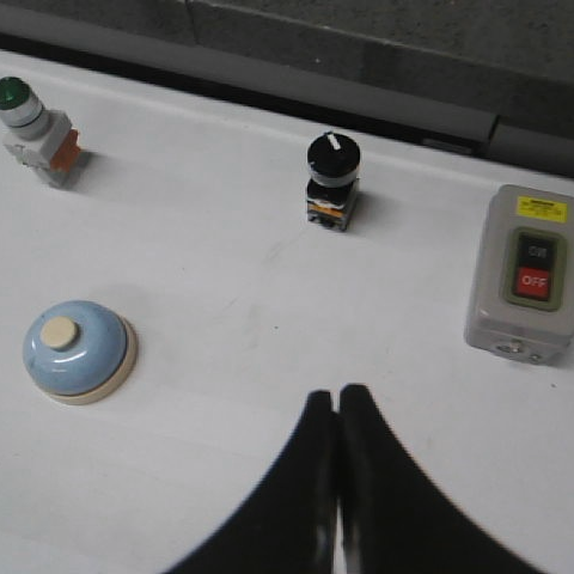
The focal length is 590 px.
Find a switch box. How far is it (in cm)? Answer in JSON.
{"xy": [526, 284], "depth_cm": 34.9}
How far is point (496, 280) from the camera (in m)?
0.353
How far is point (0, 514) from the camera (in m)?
0.334
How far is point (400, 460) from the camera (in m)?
0.084
